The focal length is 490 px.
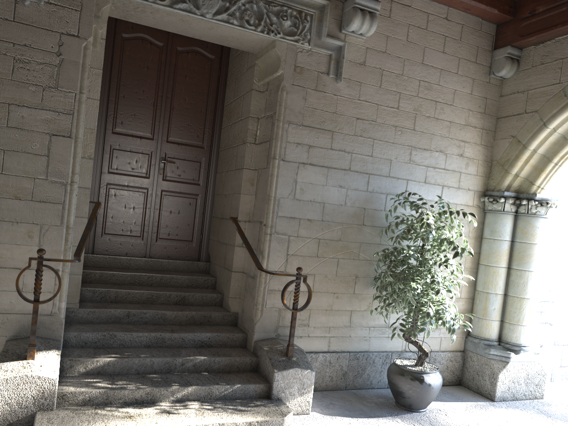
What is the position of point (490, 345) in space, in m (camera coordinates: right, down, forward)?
(1.76, 0.93, 4.19)

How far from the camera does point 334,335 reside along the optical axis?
3.83m

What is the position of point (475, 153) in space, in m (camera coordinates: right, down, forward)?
(1.66, -0.71, 4.25)

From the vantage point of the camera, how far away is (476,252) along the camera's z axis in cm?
435

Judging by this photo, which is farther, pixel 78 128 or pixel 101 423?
pixel 78 128

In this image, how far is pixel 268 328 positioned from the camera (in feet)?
11.8

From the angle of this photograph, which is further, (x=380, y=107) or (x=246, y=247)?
(x=380, y=107)

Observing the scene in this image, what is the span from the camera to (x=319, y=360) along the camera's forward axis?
149 inches

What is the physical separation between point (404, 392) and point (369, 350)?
0.51 m

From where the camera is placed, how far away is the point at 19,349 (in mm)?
2761

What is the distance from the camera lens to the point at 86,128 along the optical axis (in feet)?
11.1

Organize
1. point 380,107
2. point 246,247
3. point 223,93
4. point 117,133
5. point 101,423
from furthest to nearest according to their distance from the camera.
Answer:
1. point 223,93
2. point 117,133
3. point 380,107
4. point 246,247
5. point 101,423

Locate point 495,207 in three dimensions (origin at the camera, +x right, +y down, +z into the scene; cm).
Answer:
(180, -25, 419)

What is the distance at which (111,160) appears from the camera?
421 centimetres

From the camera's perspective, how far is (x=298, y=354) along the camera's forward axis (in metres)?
3.41

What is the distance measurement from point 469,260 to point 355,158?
1.46 meters

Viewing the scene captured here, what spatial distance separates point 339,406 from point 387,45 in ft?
9.02

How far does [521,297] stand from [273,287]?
214cm

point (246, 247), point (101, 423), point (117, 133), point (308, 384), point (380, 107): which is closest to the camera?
point (101, 423)

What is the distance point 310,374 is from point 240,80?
2.45 metres

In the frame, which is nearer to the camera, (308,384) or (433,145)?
(308,384)

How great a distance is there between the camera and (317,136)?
3.63 metres

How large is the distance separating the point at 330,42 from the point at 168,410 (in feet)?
8.94
